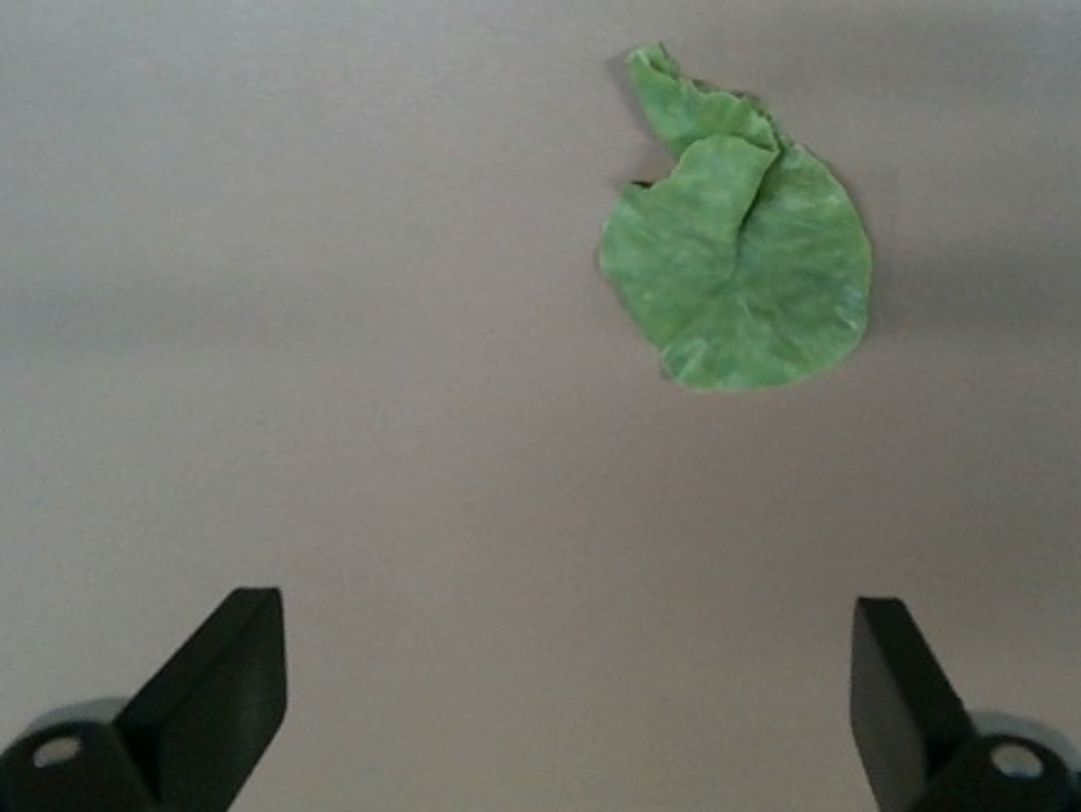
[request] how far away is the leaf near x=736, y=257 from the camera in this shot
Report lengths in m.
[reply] Approximately 0.391 m.
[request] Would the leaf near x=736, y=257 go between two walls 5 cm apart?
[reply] no
